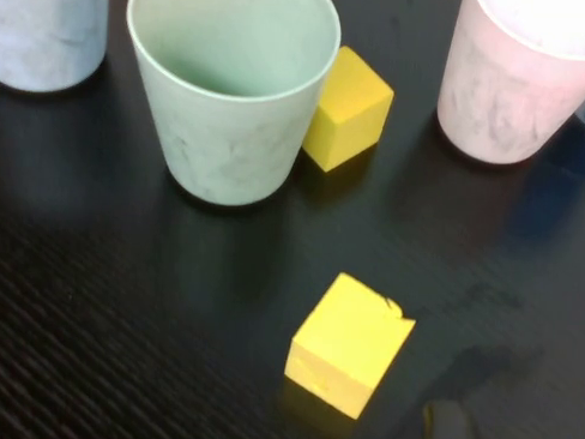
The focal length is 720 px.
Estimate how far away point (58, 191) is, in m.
0.333
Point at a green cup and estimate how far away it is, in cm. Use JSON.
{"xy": [234, 76], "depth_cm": 35.0}
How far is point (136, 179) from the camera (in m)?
0.344
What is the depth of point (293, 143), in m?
0.315
